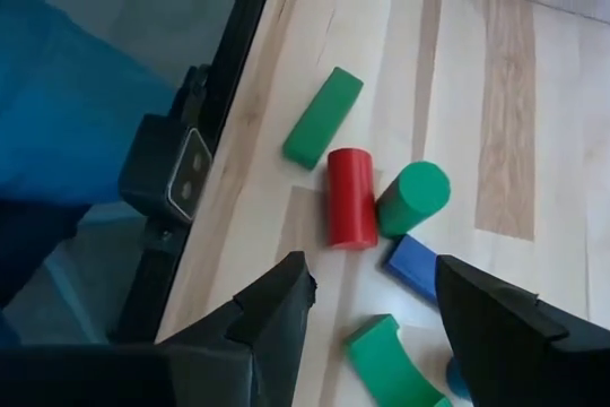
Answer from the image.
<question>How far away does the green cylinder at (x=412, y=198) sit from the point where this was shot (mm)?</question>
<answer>Looks like 192 mm.</answer>
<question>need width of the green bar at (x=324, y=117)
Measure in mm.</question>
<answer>roughly 26 mm</answer>
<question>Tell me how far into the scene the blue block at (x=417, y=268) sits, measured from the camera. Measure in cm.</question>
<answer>23 cm, roughly.</answer>
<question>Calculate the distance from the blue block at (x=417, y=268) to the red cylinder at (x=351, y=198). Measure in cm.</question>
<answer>Around 6 cm.</answer>
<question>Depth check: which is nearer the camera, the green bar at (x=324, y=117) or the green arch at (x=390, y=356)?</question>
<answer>The green arch is nearer.</answer>
